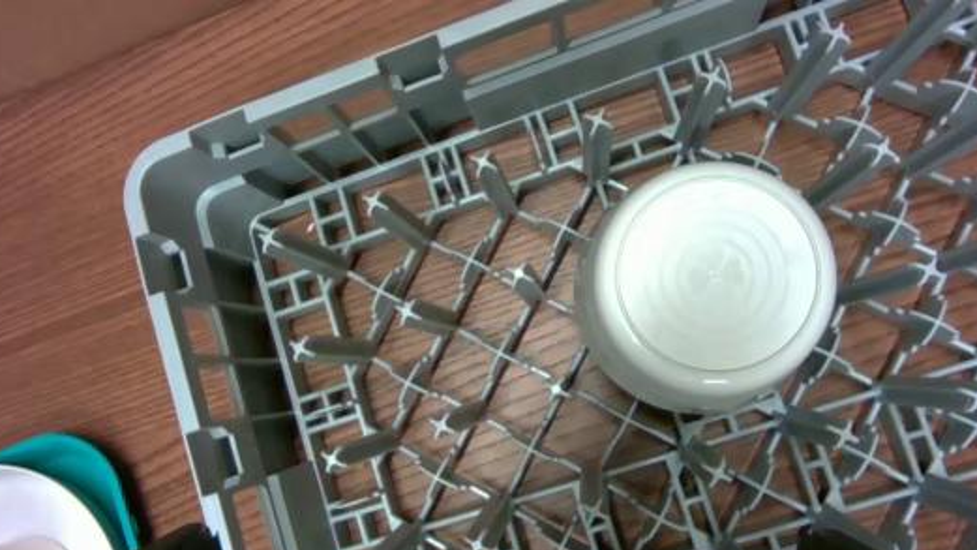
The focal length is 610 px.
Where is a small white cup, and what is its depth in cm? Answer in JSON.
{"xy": [706, 282], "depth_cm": 25.2}
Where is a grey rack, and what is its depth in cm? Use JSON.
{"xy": [359, 301], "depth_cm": 36.6}
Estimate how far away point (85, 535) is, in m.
0.377
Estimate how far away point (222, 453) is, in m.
0.282
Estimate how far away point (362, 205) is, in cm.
36.6
